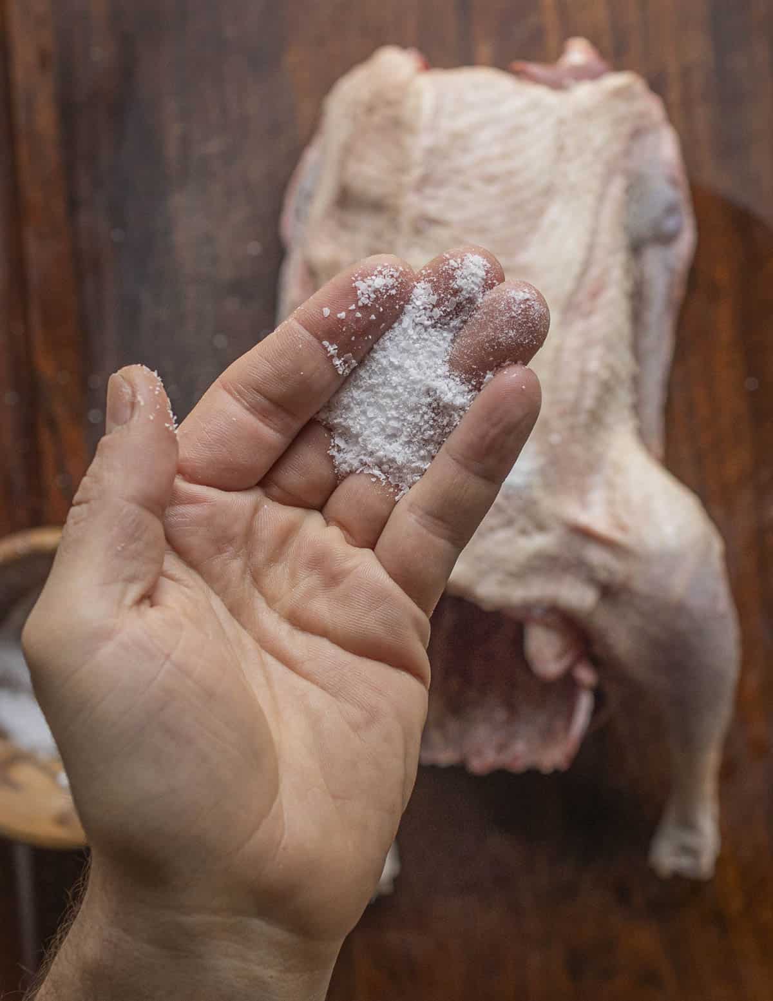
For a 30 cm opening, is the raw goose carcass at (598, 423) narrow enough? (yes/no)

Yes

